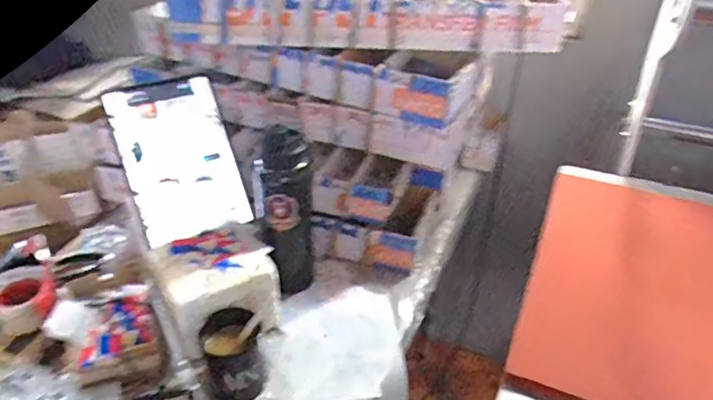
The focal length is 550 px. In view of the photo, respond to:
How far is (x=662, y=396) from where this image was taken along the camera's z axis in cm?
120.9

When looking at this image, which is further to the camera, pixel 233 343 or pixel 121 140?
pixel 121 140

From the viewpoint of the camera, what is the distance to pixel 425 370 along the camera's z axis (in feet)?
5.95

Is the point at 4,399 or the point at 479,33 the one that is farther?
the point at 479,33

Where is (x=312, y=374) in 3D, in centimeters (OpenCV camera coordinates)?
(-6.1, 24.2, 76.3)

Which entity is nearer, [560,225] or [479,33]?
[479,33]

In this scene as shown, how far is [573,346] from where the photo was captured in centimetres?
120.6

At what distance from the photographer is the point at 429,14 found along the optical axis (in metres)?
0.89

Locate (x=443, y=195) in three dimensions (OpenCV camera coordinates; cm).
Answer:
(16.8, -0.8, 105.7)

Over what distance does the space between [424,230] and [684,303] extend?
0.54m

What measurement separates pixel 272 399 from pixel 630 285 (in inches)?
29.01

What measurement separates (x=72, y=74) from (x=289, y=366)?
1361 mm

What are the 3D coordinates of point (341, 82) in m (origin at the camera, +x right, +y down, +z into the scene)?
(-0.025, -0.192, 0.897)

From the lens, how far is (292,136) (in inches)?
30.24

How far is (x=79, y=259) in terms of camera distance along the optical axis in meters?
0.96

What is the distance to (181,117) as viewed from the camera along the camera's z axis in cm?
85.8

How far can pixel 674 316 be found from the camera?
1095 mm

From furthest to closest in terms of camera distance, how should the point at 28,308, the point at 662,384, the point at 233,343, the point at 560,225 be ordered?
the point at 662,384 → the point at 560,225 → the point at 28,308 → the point at 233,343

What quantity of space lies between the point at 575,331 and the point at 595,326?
0.04m

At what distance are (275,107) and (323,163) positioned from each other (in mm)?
136

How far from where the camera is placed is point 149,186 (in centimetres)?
82.0

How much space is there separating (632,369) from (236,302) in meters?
0.91

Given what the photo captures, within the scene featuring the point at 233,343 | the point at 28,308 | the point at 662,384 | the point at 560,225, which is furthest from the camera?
the point at 662,384
